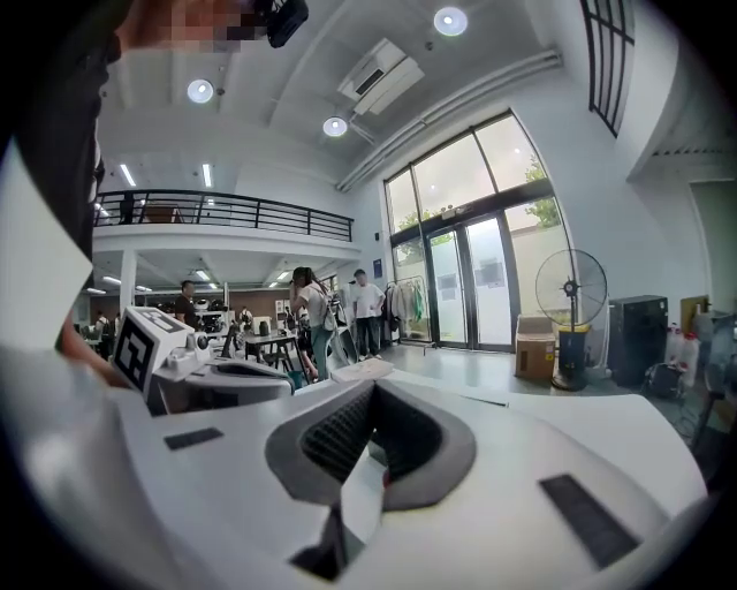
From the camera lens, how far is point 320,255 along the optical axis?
13.604ft

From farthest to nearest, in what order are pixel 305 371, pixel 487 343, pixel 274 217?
pixel 274 217 → pixel 487 343 → pixel 305 371

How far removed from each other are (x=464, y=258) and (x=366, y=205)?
124.48 inches

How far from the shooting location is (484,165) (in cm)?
264.4

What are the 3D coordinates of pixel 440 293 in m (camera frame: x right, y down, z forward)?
(1.371, -0.002, 3.566)

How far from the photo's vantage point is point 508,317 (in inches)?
101.84

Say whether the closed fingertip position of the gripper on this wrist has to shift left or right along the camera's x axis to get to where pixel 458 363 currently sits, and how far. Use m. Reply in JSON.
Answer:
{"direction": "right", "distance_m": 1.381}

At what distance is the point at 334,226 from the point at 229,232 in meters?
2.844

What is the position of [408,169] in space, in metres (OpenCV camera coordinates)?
(0.845, -3.251, 3.967)

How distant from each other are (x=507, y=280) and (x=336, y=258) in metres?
3.955

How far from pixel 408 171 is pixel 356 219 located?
2052mm

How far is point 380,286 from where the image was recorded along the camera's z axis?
4.384 metres

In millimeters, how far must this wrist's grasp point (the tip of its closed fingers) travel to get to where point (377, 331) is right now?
3559

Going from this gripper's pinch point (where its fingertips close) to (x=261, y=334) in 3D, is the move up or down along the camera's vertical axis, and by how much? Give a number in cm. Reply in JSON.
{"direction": "down", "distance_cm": 56.6}

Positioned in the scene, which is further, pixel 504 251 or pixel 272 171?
pixel 272 171

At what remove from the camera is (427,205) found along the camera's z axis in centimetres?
365.7

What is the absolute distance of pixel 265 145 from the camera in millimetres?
3397

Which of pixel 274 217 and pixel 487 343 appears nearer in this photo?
pixel 487 343

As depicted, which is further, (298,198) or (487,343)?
(298,198)

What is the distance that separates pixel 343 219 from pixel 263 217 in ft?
7.648

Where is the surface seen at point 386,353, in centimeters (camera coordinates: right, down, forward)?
(22.6, 131.5, 368.4)

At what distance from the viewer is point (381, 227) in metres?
4.313

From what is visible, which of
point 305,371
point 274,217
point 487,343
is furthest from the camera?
point 274,217

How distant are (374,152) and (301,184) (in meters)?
2.208

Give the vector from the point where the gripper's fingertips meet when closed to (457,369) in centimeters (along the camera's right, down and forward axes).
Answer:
(126.8, 112.2, 230.8)

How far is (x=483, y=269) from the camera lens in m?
2.898

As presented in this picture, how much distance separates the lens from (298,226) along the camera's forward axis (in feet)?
13.561
